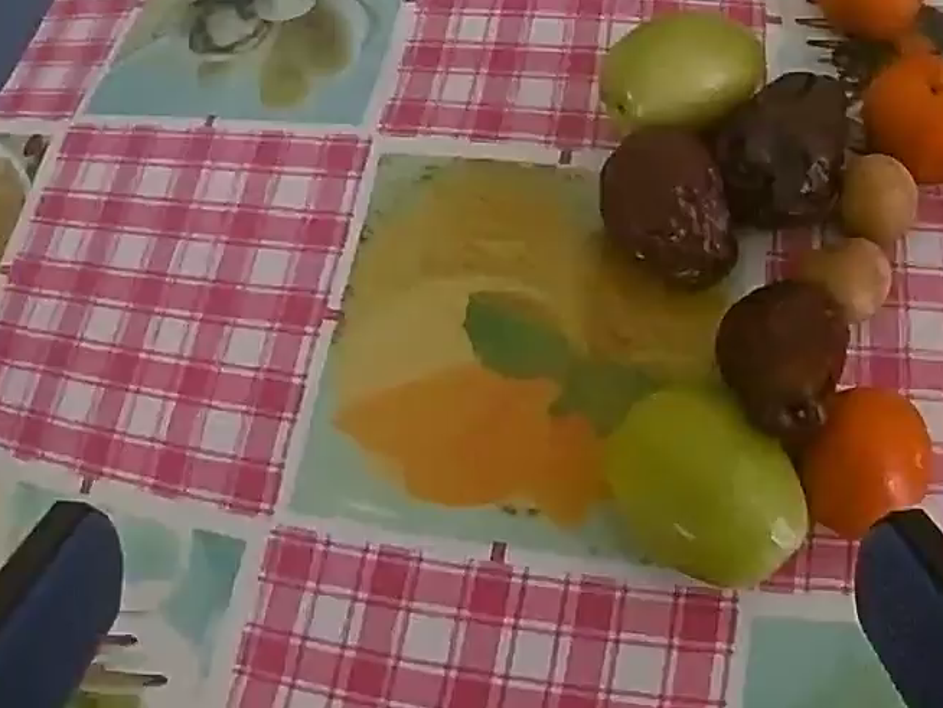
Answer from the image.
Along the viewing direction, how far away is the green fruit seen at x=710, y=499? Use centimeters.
18.4 centimeters
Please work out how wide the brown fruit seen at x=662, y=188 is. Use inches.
1.3 inches
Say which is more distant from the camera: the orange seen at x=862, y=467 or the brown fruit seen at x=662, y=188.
the brown fruit
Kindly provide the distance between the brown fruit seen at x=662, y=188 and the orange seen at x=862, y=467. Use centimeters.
8.8 centimeters
